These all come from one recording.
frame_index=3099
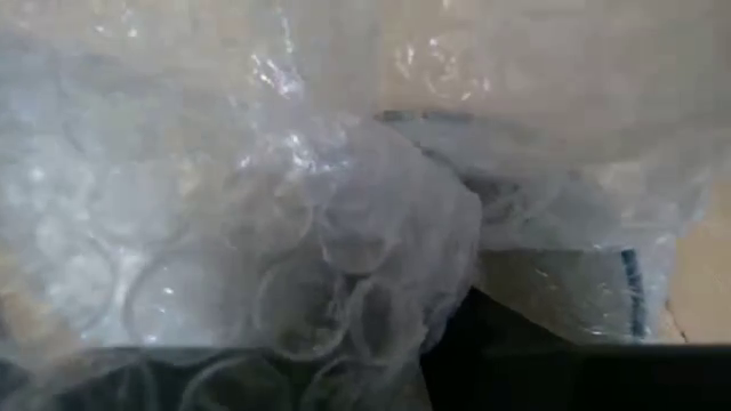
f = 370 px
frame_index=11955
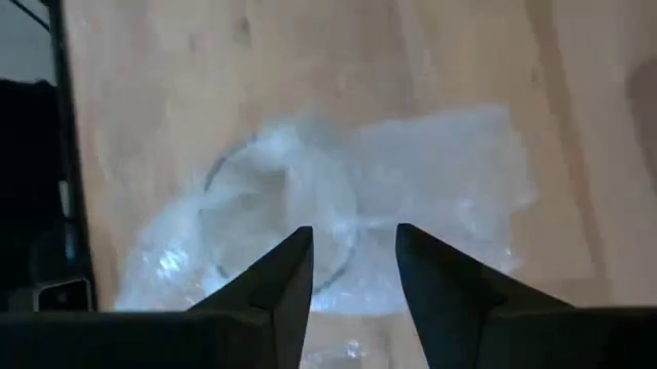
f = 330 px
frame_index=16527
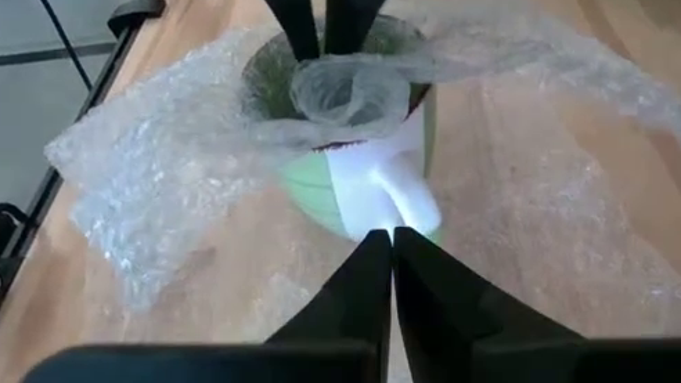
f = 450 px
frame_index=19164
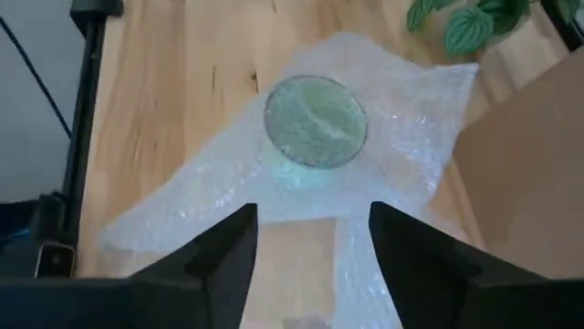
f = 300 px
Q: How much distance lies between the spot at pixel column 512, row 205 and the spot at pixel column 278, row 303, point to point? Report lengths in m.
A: 0.257
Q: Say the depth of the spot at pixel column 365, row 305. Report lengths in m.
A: 0.291
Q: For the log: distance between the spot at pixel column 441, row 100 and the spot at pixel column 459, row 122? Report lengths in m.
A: 0.040
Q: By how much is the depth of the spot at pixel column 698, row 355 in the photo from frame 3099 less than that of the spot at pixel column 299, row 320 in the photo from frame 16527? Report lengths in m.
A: 0.029
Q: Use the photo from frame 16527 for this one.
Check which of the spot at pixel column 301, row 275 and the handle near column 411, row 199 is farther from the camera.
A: spot at pixel column 301, row 275
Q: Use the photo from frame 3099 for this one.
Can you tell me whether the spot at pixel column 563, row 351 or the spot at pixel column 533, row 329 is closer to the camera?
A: spot at pixel column 563, row 351
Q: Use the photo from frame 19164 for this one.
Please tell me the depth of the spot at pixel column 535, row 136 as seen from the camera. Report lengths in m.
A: 0.274
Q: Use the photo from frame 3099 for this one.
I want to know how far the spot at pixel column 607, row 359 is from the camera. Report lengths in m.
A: 0.034
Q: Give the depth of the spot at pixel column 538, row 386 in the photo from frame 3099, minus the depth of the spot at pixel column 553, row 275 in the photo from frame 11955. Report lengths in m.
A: -0.183
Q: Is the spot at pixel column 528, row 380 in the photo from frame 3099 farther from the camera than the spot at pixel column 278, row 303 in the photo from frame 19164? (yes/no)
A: No
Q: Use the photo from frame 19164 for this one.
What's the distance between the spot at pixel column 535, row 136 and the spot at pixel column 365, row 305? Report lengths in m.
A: 0.228
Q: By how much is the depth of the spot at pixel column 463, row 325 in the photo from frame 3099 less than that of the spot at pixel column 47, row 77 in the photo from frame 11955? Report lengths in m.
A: 0.249
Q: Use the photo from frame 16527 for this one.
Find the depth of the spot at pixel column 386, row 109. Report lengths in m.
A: 0.165
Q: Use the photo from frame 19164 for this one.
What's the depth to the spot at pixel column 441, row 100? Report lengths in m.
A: 0.407
